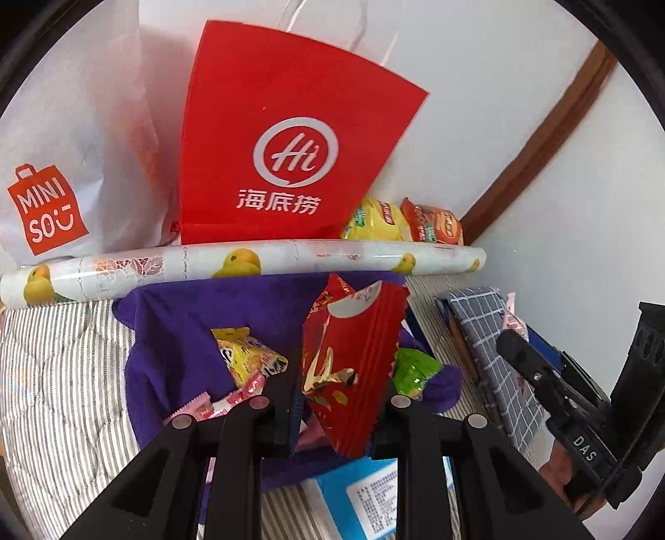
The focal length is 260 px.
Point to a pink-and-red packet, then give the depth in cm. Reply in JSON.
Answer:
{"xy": [220, 405], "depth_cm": 18.2}

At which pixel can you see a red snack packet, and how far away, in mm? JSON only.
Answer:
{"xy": [353, 366], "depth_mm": 66}

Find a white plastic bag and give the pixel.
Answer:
(62, 166)

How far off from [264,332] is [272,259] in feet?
0.261

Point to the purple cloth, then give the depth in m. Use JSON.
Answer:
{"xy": [187, 316], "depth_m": 0.234}

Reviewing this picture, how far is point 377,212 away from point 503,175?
424 millimetres

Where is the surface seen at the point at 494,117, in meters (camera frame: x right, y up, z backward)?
(0.340, 0.349, -0.349)

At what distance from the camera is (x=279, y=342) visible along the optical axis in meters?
0.272

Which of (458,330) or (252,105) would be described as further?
(458,330)

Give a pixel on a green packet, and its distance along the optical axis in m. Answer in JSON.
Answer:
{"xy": [414, 370], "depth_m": 0.258}

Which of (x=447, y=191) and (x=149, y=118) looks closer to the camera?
(x=149, y=118)

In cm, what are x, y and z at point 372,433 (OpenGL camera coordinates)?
(1.3, -4.4, -6.7)

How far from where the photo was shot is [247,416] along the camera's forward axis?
6.9 cm

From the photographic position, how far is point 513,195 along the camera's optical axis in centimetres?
51.8

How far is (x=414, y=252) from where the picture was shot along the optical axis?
38.6cm

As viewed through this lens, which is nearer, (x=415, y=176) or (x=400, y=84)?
(x=400, y=84)

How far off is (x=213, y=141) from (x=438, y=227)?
476 mm

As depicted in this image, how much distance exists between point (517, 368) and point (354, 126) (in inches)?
9.79

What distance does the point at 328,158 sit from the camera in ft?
0.795

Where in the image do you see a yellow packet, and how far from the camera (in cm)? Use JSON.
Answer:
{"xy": [245, 353], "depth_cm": 20.1}

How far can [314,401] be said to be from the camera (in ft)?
0.262

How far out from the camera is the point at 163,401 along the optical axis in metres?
0.171

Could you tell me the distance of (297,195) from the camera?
0.274 m
